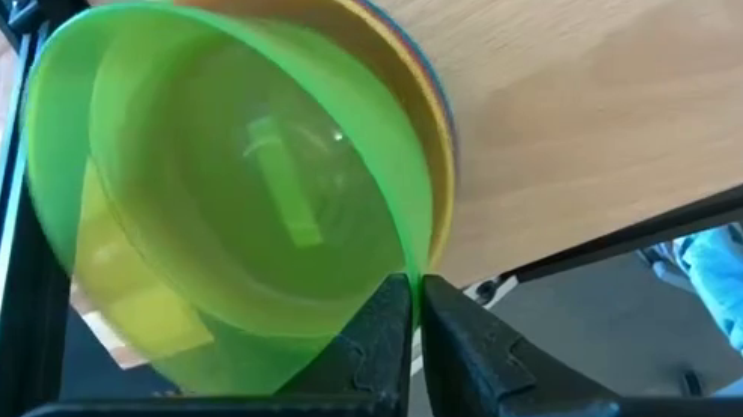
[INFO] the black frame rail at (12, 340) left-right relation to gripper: left
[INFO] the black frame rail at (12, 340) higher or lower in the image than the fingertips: lower
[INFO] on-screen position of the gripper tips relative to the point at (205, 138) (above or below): below
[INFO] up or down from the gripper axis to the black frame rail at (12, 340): down
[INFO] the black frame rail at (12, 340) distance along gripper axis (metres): 0.025
